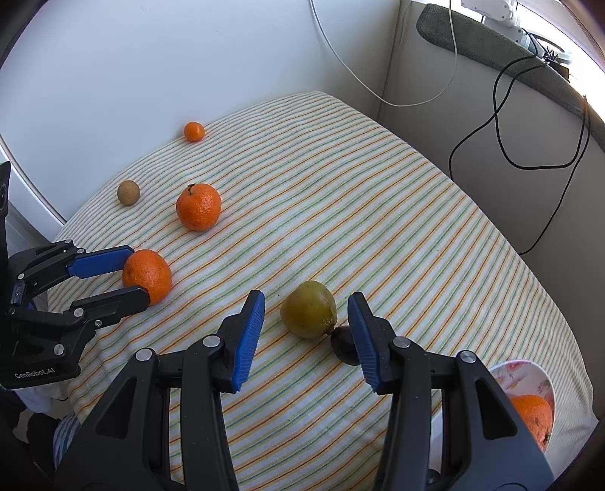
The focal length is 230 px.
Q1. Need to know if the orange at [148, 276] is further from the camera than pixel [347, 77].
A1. Nope.

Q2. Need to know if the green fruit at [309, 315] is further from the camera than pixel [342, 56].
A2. Nope.

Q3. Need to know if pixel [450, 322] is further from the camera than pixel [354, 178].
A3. Nope.

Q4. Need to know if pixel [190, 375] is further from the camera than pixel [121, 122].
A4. Nope.

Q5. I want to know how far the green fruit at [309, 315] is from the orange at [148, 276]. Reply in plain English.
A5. Around 10.6 cm, point to point.

